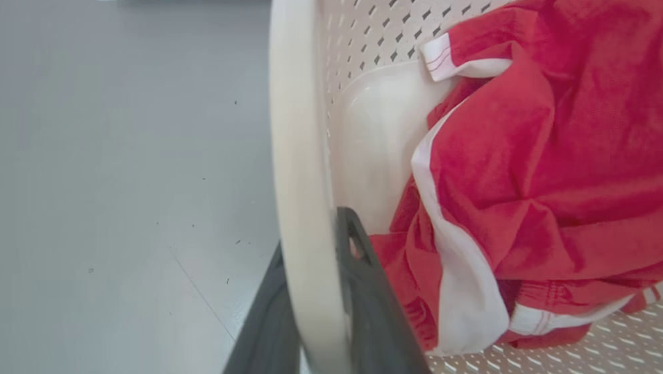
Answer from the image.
Depth to pixel (115,29), please. Measure in millimetres. A rough figure will do. Leave out the unit. Answer: 304
Compute the depth of pixel (213,284) in camera coordinates. Measure in millimetres. A rough figure will do. Leave out the unit. Answer: 282
Tell me the distance between the camera and pixel (173,110). Measure in millimetres. A rough figure will do. Leave out the unit. Answer: 297
hey which is further back, pixel (516,78) or pixel (24,293) Answer: pixel (24,293)
